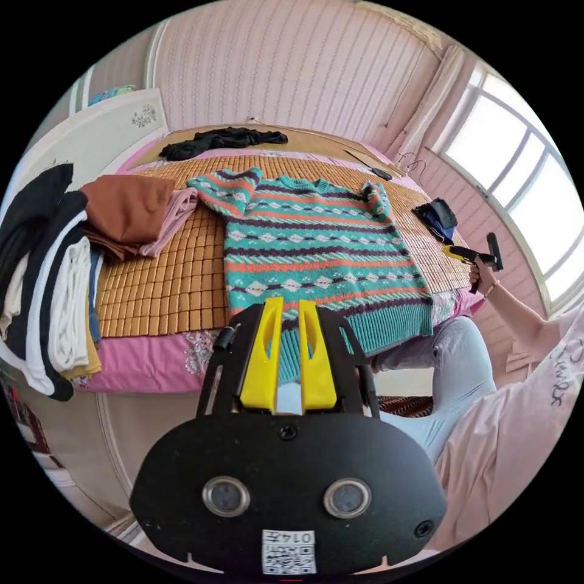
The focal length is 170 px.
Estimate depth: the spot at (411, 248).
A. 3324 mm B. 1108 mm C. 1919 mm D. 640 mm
D
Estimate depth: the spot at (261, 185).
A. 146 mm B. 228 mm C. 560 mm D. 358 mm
C
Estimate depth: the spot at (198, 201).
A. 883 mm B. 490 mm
B
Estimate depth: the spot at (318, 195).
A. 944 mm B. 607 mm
B
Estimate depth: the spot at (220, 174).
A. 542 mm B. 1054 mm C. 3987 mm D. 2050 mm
A
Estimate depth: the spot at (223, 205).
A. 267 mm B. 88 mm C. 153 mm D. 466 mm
D
